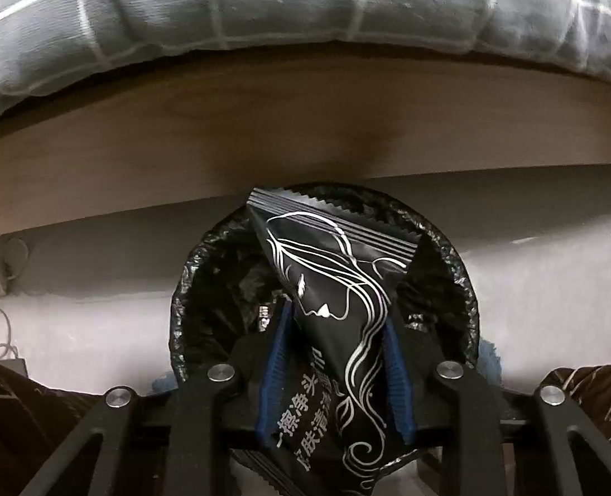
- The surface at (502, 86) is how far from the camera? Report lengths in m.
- 0.171m.
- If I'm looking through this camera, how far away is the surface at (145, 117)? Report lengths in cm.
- 16.8cm.
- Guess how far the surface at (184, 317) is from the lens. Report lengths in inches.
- 11.1in.
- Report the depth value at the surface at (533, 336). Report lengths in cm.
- 52.6cm.
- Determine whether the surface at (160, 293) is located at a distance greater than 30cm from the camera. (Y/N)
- Y.
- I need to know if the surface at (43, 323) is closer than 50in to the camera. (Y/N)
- Y.
